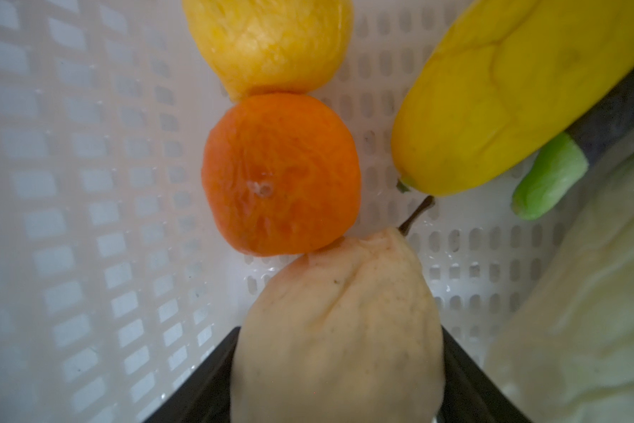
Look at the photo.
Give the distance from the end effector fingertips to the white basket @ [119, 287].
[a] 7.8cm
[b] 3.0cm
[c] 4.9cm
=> [a] 7.8cm
